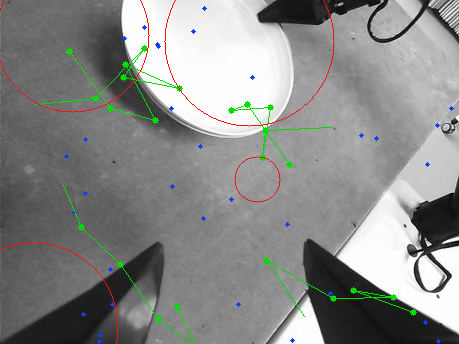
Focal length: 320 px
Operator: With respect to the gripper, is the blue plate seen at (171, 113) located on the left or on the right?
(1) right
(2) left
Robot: 2
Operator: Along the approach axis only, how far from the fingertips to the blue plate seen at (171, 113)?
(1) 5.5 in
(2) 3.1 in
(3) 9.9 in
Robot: 3
